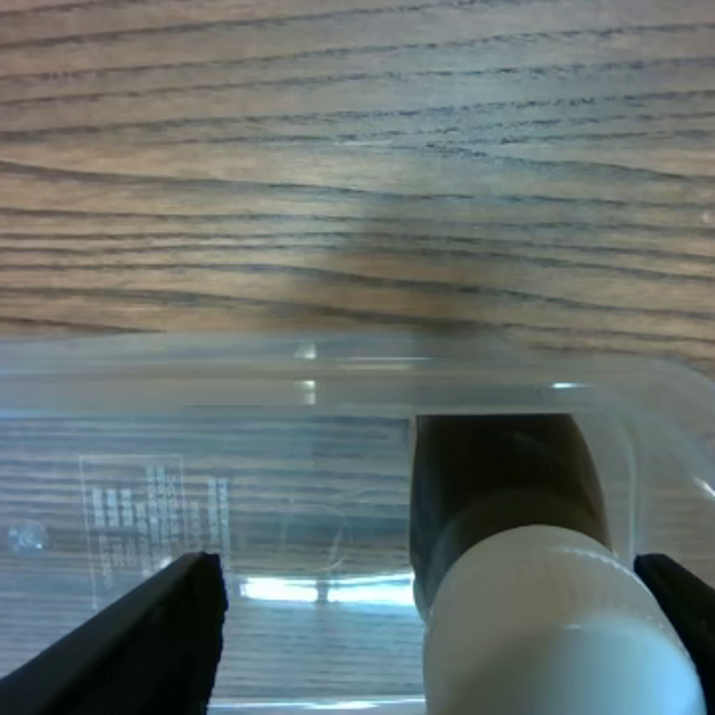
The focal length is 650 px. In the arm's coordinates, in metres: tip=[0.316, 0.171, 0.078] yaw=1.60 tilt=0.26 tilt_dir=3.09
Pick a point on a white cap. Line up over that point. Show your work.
White cap: at (551, 636)
Spot straight below the gripper: (409, 428)
Gap right in the picture ≈ 0.013 m
Gap up in the picture ≈ 0.011 m, ignoring height (the point only appears below the landing spot because of the viewpoint)
Picture right, in the arm's axes = (cos(yaw), sin(yaw)) = (cos(1.60), sin(1.60)) = (-0.029, 1.000)
Picture up, in the arm's axes = (-sin(yaw), cos(yaw)) = (-1.000, -0.029)
Move = gap right * picture right + gap up * picture up = 0.013 * (-0.029, 1.000) + 0.011 * (-1.000, -0.029) = (-0.011, 0.013) m
New position = tip + move = (0.316, 0.171) + (-0.011, 0.013) = (0.305, 0.184) m
Length of the move = sqrt((-0.011)^2 + 0.013^2) = 0.017 m
Already lined up (within 0.02 m)? 0.017 < 0.02, so yes
